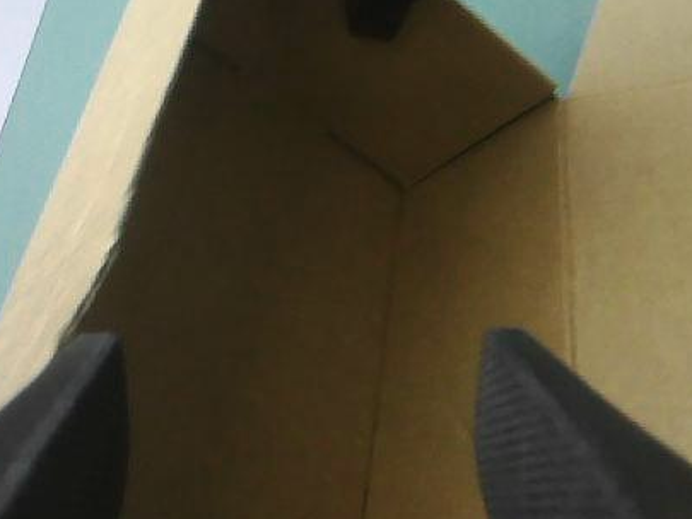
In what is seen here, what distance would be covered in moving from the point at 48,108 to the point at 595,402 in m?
0.641

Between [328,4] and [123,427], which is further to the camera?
[328,4]

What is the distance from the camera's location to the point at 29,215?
0.632 metres

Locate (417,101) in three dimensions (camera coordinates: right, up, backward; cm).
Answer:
(3.4, 7.4, -39.3)

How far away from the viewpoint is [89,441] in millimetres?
102

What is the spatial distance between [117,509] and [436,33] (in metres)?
0.280

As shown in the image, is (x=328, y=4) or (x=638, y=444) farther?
(x=328, y=4)

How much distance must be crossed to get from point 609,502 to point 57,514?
56mm

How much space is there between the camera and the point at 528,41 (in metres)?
0.447

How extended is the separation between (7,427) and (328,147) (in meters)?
0.339

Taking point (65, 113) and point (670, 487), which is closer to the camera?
point (670, 487)

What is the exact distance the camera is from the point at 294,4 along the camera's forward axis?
0.348 m

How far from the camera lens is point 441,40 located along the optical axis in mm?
358

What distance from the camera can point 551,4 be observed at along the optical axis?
1.465 ft

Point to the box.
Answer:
(272, 297)

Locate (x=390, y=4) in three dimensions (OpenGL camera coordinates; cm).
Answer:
(1.8, 10.4, -33.6)

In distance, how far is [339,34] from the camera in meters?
0.361

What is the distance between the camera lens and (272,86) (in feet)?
1.286
